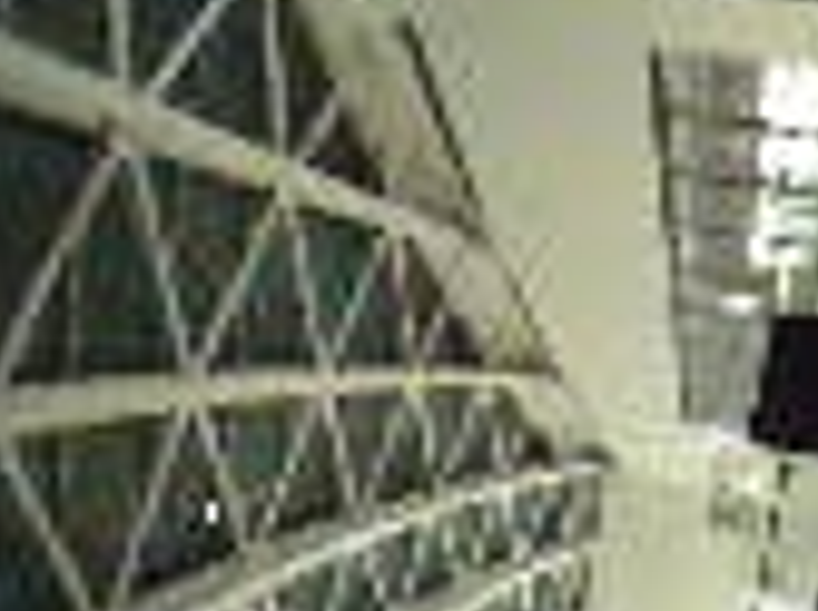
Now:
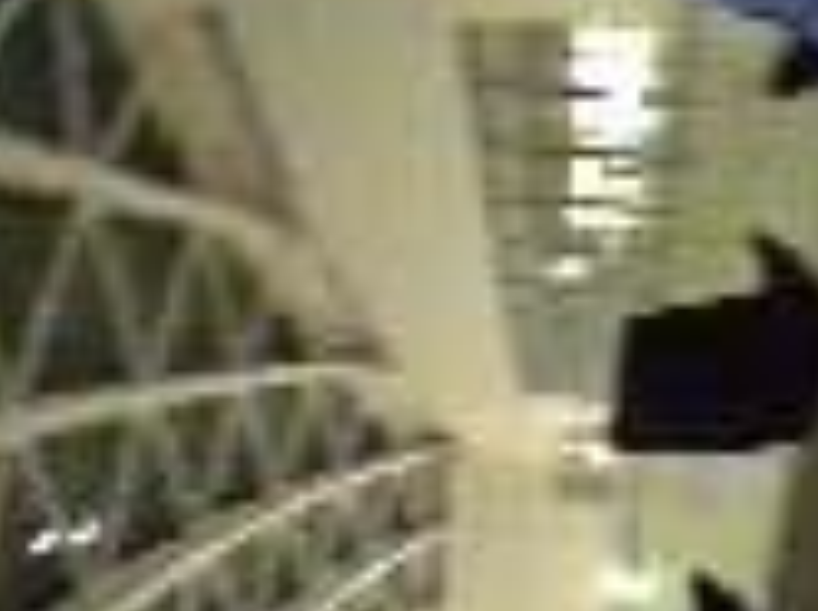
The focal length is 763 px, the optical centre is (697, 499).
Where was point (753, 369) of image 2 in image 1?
out of view
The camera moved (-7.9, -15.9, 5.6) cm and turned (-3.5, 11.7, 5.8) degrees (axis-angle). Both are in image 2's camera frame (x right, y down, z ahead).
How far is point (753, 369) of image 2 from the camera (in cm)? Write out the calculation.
Same point in image 1: out of view, so can't triangulate
Depth: about 244.4 cm
